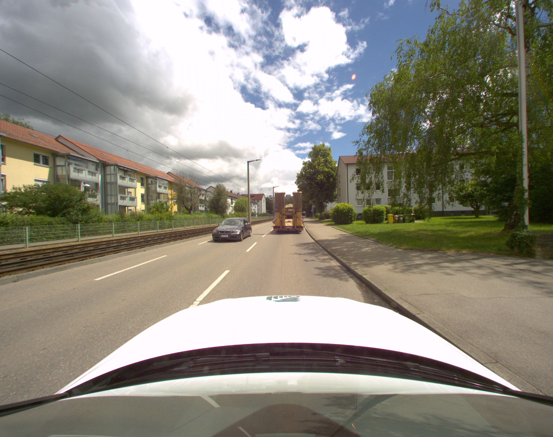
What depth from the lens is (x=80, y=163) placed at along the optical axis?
82.2ft

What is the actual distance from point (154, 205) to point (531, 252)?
1322 inches

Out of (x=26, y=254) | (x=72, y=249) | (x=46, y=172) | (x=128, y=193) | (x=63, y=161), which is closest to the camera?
(x=26, y=254)

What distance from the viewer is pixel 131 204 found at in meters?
28.7

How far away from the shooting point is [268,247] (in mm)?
9722

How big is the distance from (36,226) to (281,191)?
1626 centimetres

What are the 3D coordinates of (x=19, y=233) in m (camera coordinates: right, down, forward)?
(-15.61, 0.96, 12.37)

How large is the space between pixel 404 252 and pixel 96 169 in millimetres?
33108

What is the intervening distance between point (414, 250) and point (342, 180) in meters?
31.8

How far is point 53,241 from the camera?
1209 centimetres

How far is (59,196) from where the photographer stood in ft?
47.9

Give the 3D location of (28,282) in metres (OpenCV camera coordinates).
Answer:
(-5.78, 1.47, 4.74)

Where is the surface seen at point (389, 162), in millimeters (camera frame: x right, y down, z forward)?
(6367, -3140, 12078)

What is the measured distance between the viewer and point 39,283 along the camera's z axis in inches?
185

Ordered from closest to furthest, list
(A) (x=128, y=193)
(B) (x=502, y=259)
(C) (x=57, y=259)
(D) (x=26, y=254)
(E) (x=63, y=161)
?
(B) (x=502, y=259) → (C) (x=57, y=259) → (D) (x=26, y=254) → (E) (x=63, y=161) → (A) (x=128, y=193)

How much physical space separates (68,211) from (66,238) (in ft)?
13.1

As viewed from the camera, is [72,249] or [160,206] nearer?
[72,249]

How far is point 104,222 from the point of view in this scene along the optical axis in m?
17.7

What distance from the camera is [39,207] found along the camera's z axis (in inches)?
556

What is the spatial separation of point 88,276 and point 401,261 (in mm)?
8427

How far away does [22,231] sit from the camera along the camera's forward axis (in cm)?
1250

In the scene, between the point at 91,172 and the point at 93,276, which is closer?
the point at 93,276

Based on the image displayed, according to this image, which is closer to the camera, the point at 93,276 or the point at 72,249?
the point at 93,276
